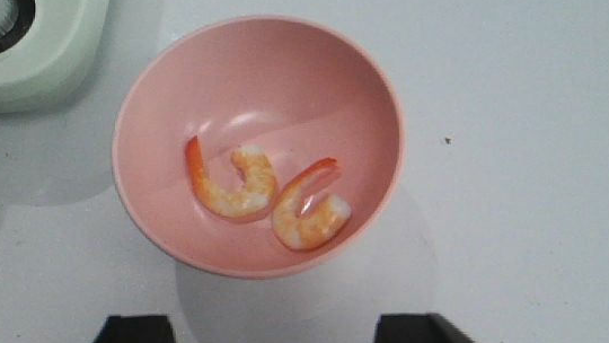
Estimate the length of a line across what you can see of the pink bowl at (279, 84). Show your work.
Physical size ~ 13.4 cm
Edges: (113, 146), (402, 146)
Size in the image = 402 - 113 = 289 px
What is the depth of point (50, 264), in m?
0.30
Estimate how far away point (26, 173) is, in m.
0.33
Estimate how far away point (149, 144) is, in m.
0.28
